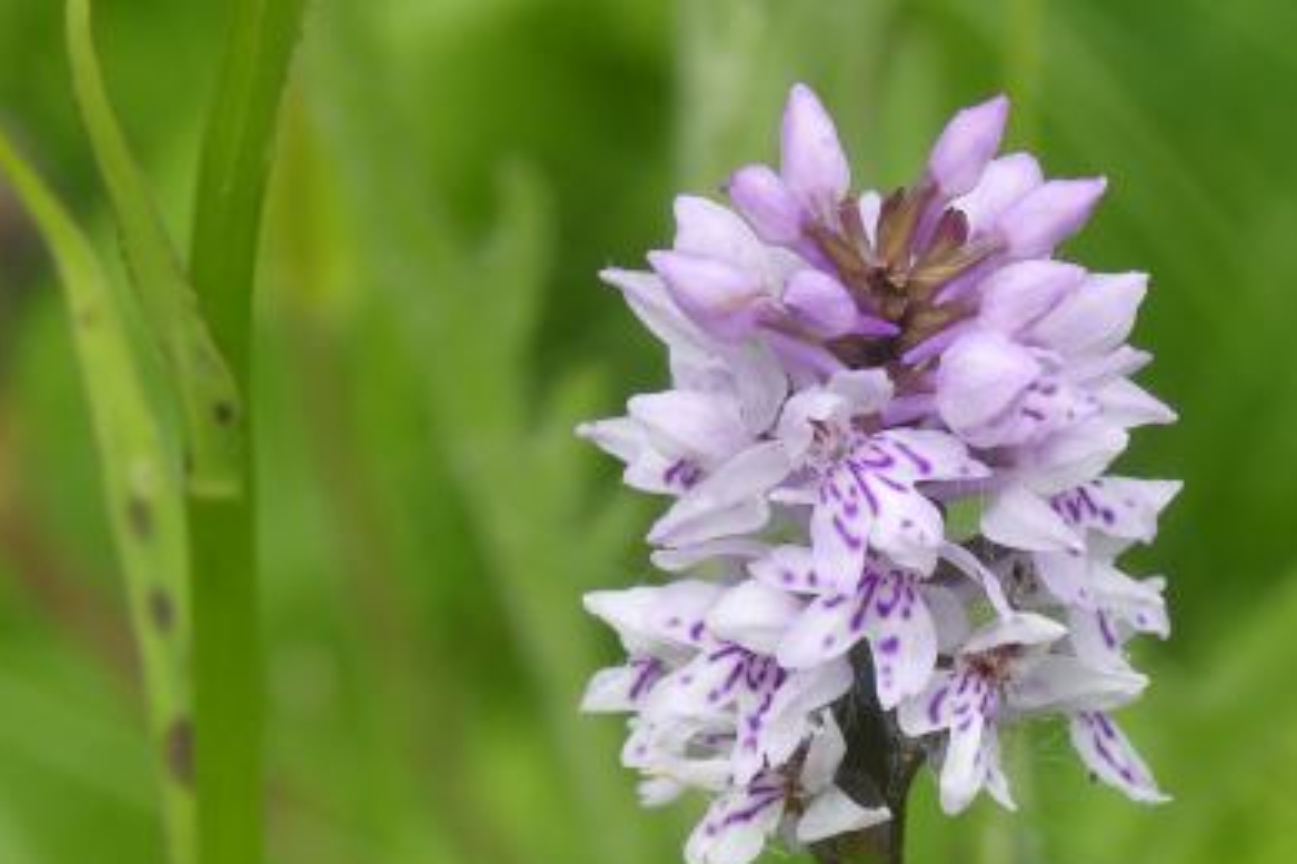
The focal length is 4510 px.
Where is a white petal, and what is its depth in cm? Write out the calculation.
Pixel: (725, 498)
Edge pixels: (651, 542), (788, 458)
Size in the image = sqrt((788 - 651)^2 + (542 - 458)^2) = 161 px
True size: about 1.0 cm
Depth = focal length * true size / size in the image = 4510 * 1.0 / 161 = 28.0 cm
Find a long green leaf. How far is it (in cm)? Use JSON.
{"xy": [125, 498], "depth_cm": 36.3}
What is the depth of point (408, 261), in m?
0.460
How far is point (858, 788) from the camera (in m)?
0.292
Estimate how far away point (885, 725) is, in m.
0.297
